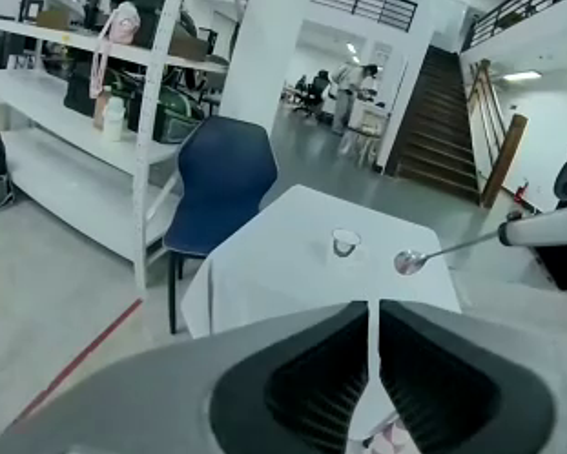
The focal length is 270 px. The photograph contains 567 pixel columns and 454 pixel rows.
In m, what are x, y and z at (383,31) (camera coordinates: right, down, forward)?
(1.965, -4.305, 4.826)

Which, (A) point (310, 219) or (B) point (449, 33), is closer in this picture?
(A) point (310, 219)

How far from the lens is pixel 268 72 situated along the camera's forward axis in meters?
1.299

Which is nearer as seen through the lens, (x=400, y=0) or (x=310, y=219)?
(x=310, y=219)

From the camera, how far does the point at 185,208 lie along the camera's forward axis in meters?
1.280

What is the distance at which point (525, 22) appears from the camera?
210.3 cm

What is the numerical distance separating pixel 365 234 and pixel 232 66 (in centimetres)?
103.2

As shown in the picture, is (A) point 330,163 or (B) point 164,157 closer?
(B) point 164,157

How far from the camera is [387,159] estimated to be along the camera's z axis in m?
3.090

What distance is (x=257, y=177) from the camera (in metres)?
1.319

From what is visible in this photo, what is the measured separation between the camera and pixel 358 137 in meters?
3.453

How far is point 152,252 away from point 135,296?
8.91 inches

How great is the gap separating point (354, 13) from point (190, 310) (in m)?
6.775

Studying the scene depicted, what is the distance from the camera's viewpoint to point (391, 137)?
2.986m

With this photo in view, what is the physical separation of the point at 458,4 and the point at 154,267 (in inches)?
278.17

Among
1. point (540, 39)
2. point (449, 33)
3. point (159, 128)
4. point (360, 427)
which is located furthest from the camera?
point (449, 33)

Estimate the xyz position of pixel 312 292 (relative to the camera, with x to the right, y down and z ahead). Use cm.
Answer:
(6.4, 15.4, 65.9)

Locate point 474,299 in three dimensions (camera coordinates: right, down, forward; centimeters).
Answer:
(121.9, 54.9, 154.7)

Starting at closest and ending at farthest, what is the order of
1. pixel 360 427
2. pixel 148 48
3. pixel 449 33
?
pixel 360 427 → pixel 148 48 → pixel 449 33

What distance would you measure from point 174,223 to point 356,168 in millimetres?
2650

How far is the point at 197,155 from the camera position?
1.255 m

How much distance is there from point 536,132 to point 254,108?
4461mm

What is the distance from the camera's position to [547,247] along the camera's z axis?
0.605 feet
